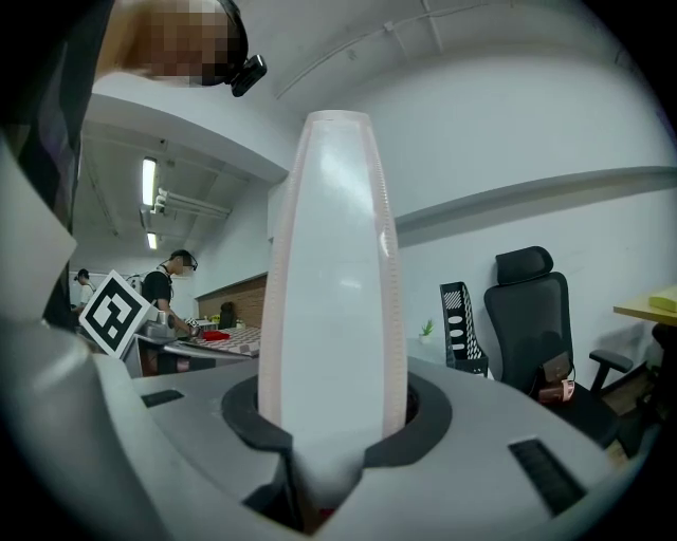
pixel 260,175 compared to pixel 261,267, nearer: Pixel 260,175
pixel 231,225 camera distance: 8 feet
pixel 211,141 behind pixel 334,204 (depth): 2 feet
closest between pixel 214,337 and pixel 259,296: Pixel 214,337
